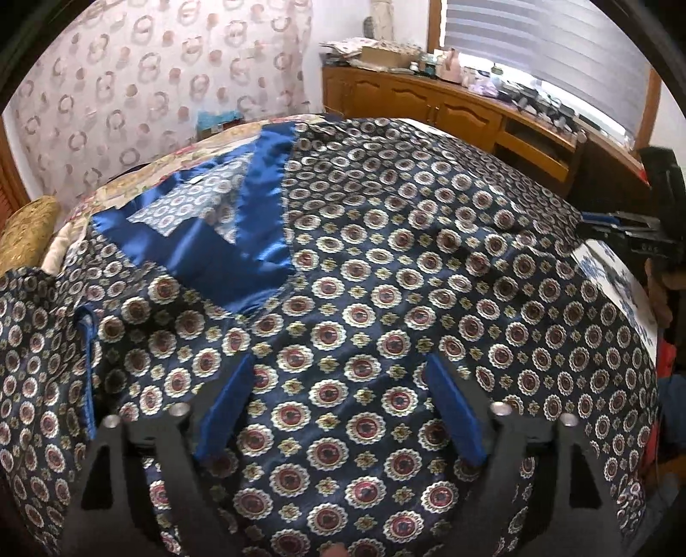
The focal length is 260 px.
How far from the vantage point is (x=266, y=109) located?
62.18 inches

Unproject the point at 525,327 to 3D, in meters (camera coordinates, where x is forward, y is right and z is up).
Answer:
(0.131, 0.112, -0.026)

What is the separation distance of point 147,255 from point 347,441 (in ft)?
0.614

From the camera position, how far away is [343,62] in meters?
1.409

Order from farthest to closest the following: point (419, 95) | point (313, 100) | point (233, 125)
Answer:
point (313, 100), point (233, 125), point (419, 95)

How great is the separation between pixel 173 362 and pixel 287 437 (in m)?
0.071

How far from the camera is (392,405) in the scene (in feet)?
0.358

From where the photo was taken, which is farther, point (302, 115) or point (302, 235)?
point (302, 115)

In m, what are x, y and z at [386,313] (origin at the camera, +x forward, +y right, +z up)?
(0.138, 0.024, -0.015)

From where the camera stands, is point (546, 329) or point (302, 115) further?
point (302, 115)

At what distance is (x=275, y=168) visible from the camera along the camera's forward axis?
0.225 m

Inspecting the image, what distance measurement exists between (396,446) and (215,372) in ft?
0.300

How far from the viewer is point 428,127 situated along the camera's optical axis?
0.344 metres

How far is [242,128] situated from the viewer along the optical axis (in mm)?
1069

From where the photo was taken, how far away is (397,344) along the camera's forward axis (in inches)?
5.03

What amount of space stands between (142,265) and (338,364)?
6.07 inches

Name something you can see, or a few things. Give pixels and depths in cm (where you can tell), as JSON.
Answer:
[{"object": "gold cushion", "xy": [26, 232]}, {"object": "dark navy satin garment", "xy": [386, 266], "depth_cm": 15.7}]

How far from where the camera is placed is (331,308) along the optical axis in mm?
139
